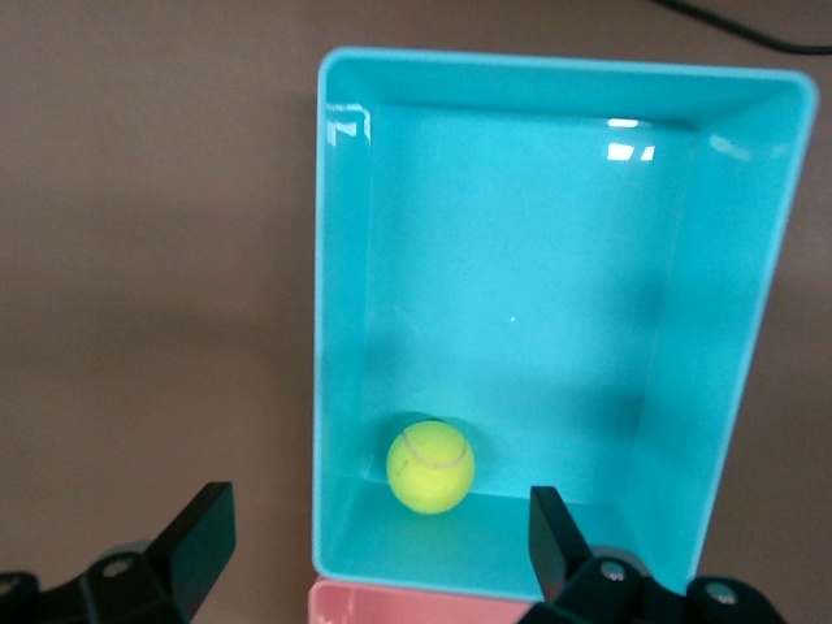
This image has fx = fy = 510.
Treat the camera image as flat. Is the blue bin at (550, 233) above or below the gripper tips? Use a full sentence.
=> In the camera image, the blue bin at (550, 233) is above the gripper tips.
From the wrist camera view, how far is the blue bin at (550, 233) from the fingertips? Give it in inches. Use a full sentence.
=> Distance from the claw tips to the blue bin at (550, 233) is estimated at 9.8 in.
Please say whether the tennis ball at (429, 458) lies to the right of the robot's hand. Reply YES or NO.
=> YES
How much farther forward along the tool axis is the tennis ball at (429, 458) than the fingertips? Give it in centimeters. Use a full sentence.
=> Moving straight along its axis, the tool tip reaches the level of the tennis ball at (429, 458) after 18.3 cm.
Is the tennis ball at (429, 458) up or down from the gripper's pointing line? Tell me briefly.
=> Move down.
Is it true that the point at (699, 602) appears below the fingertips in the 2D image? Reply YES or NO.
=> YES.
